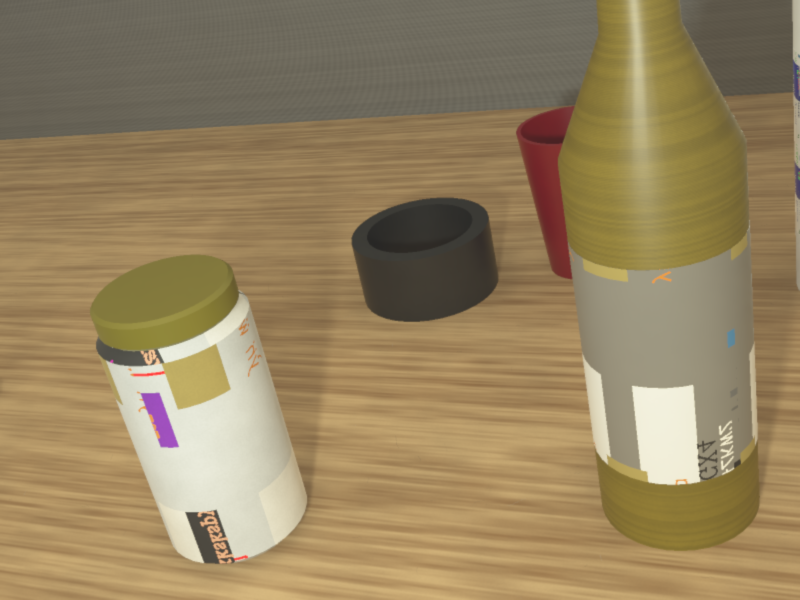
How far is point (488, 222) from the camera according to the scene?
73.1cm

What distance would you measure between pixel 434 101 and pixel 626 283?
2.275ft

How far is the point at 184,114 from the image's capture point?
3.967ft

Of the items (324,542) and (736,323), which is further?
(324,542)

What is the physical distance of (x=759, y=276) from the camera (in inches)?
27.15

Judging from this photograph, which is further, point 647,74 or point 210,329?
point 210,329

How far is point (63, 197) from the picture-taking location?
109.2 cm

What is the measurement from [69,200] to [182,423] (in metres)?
0.653

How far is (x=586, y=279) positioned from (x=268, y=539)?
21.7 cm

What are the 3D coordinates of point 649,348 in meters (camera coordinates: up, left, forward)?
(-0.020, -0.104, 0.439)

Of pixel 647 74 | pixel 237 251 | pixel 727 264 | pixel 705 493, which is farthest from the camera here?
pixel 237 251

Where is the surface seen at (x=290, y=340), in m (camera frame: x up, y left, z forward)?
(-0.028, 0.077, 0.736)

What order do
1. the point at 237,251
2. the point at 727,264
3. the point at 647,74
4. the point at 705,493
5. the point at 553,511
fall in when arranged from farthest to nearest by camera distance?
the point at 237,251
the point at 553,511
the point at 705,493
the point at 727,264
the point at 647,74

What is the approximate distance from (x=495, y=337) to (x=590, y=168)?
283mm

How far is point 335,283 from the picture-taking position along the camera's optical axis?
2.622 feet

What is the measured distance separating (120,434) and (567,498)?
0.975ft

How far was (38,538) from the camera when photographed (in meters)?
0.593

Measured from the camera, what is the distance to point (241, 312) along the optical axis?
19.78 inches

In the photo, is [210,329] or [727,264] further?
[210,329]

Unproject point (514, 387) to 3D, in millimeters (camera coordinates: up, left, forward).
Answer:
(-53, -69, 633)

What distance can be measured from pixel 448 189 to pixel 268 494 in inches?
17.55

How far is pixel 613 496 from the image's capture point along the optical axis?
19.66 inches

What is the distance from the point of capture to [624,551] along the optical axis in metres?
0.497
